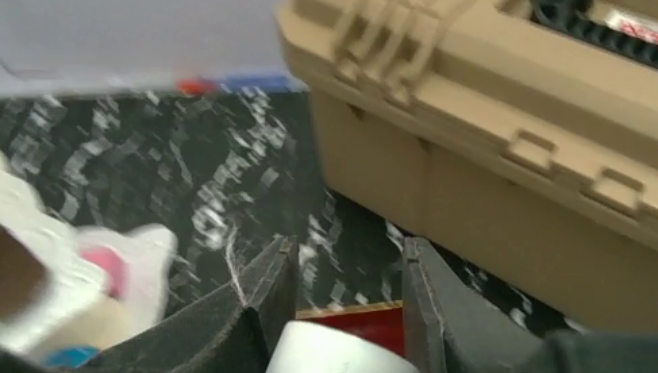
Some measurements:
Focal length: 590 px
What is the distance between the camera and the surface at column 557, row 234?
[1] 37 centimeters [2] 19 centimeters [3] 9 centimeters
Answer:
1
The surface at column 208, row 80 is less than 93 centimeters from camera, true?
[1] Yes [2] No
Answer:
1
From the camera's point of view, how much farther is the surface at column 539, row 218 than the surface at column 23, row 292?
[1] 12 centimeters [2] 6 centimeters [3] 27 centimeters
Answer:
2
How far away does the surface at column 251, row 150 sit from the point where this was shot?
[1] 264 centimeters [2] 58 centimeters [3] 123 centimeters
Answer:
2
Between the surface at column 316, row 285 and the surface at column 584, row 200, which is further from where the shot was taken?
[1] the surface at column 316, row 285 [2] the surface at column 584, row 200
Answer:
2
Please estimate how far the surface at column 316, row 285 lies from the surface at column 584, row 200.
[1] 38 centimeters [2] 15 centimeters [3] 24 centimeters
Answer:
3
